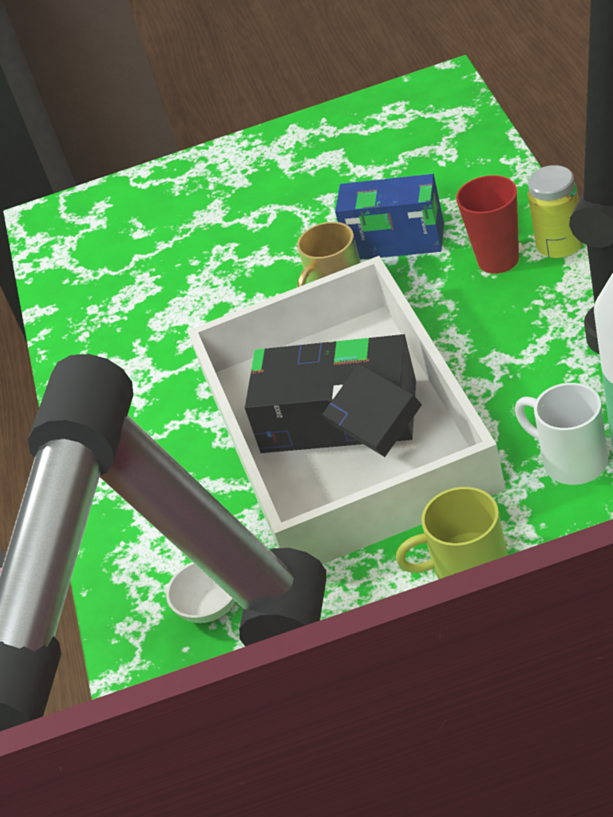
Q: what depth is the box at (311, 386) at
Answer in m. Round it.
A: Seen from the camera, the box at (311, 386) lies at a depth of 1.8 m.
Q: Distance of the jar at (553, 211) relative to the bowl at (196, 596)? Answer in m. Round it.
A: As the crow flies, the bowl at (196, 596) to the jar at (553, 211) is 0.7 m.
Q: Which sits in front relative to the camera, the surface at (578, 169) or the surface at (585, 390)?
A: Out of the surface at (578, 169) and the surface at (585, 390), closest to the camera is the surface at (585, 390).
